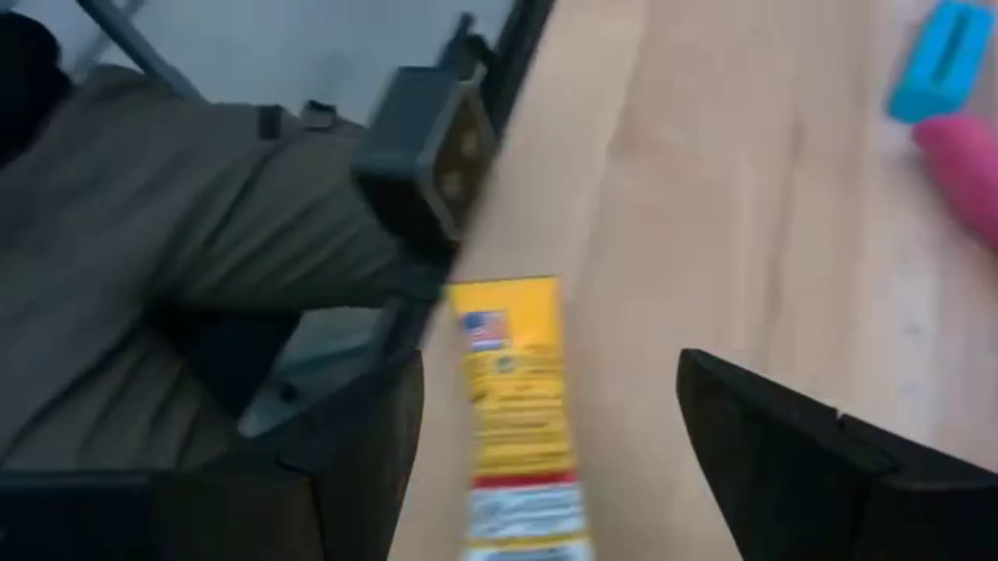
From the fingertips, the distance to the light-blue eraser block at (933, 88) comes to 18.5 cm.
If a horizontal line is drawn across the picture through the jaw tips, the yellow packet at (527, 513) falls below it.
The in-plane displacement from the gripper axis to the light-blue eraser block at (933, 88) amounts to 14.5 cm right and 5.8 cm up.
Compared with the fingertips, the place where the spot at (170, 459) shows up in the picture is lower.
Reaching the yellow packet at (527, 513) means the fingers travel 0.3 cm left, 5.5 cm down and 1.5 cm forward.
